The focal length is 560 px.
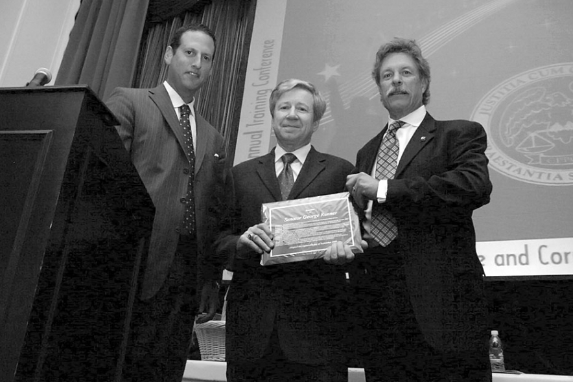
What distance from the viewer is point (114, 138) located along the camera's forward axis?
3.71 feet

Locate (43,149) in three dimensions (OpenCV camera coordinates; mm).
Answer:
(-412, -70, 947)

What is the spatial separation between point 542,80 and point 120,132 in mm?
1943

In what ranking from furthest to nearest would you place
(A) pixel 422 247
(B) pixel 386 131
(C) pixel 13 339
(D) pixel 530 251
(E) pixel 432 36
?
(E) pixel 432 36 → (D) pixel 530 251 → (B) pixel 386 131 → (A) pixel 422 247 → (C) pixel 13 339

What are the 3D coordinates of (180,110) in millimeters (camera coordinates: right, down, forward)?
(-338, -258, 1776)

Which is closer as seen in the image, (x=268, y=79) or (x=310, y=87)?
(x=310, y=87)

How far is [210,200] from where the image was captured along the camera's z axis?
166cm

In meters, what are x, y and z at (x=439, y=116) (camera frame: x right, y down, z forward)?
(0.75, -0.37, 2.70)

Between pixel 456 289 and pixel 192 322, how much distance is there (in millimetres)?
747

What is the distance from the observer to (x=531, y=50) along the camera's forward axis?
2.62m

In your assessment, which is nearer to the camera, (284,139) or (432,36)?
(284,139)

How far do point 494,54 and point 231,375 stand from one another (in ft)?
6.83

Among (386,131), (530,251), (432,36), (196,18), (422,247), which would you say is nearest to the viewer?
(422,247)

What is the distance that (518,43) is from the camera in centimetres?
267

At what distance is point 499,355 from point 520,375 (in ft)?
0.64

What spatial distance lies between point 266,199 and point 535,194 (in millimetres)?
1397

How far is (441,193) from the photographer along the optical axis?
1368 millimetres

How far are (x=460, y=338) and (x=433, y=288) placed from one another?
126 mm

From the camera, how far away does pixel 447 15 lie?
2.89 m

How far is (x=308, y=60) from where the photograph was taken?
320 centimetres

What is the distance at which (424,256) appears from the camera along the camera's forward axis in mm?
1346

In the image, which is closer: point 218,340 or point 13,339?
point 13,339

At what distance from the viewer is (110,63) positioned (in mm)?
3825
